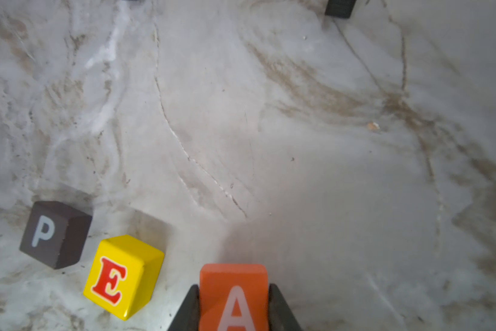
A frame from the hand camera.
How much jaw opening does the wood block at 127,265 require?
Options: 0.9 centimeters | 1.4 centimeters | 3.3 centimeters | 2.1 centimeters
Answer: 3.3 centimeters
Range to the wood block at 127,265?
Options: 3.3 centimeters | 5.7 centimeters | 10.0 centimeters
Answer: 10.0 centimeters
